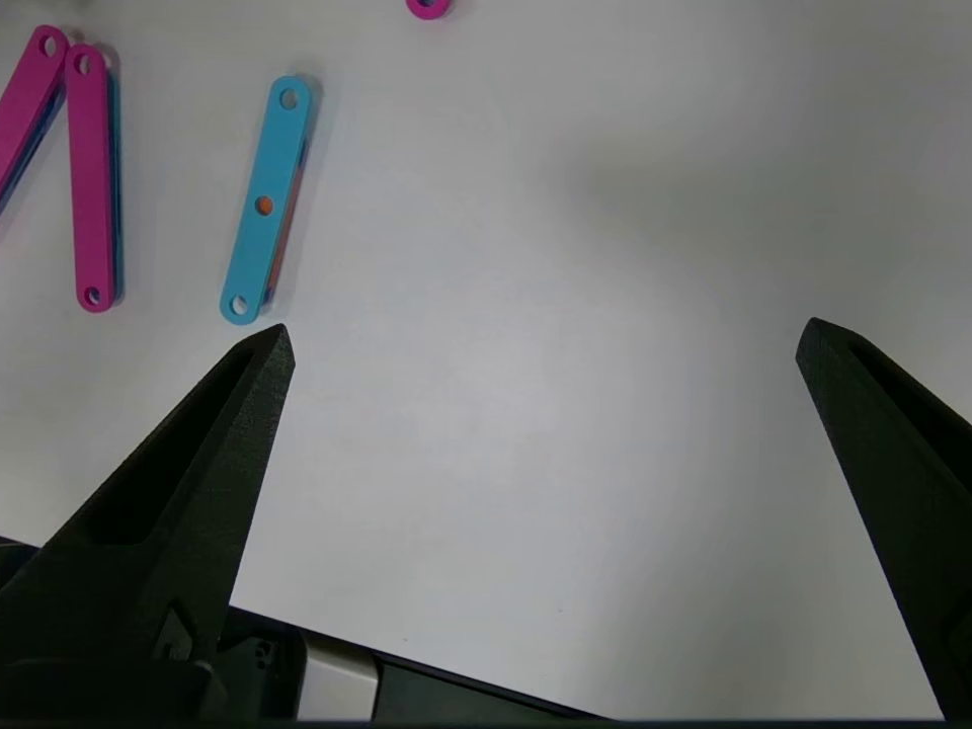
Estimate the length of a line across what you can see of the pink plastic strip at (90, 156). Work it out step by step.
Real size: about 12.9 cm
Opposite edges: (85, 44), (98, 311)
Size in pixels = sqrt((98 - 85)^2 + (311 - 44)^2) = 267 px
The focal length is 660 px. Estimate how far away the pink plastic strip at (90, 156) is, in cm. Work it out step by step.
Distance from the camera = focal length * real size / size in pixels = 660 * 12.9 / 267 = 31.9 cm
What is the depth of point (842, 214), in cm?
28.3
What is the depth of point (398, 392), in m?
0.332
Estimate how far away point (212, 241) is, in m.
0.335
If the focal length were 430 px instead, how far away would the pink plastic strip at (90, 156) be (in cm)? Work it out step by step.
Distance from the camera = focal length * real size / size in pixels = 430 * 12.9 / 267 = 20.8 cm
